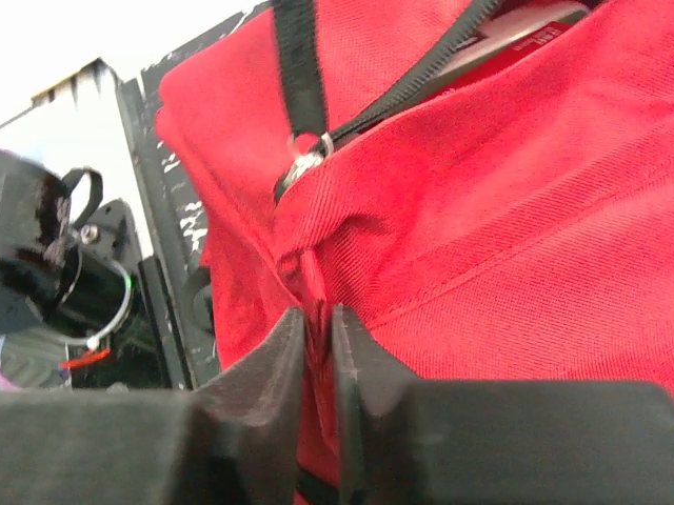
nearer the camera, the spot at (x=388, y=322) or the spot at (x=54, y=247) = spot at (x=388, y=322)
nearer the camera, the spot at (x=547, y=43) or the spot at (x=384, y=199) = spot at (x=384, y=199)
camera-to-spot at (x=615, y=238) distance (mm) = 163
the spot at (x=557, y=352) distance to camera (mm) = 156
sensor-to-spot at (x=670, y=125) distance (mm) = 174
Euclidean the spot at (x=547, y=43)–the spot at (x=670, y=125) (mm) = 55
